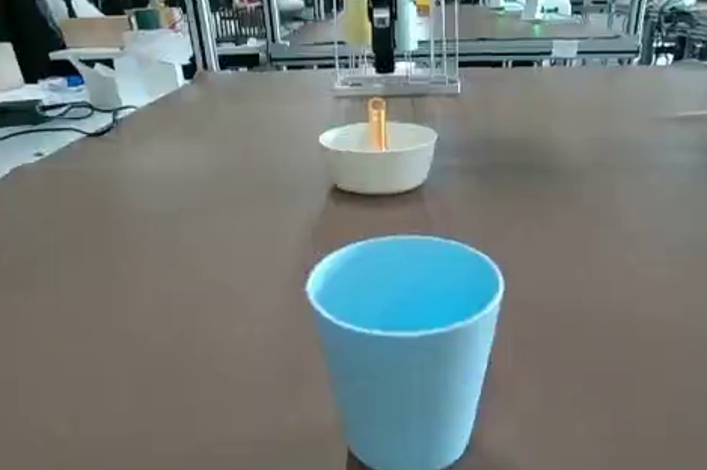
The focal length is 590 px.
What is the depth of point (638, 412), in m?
0.283
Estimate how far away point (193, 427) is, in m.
0.283
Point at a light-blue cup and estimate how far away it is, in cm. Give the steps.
Position in the image: (406, 306)
Endpoints: (392, 237), (452, 463)
Apparent size = √((452 − 392)² + (463 − 237)²) = 234 px
True size ≈ 10.1 cm
Depth = focal length × true size ÷ apparent size = 590 × 10.1 ÷ 234 = 25.5 cm
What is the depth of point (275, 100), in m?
1.029
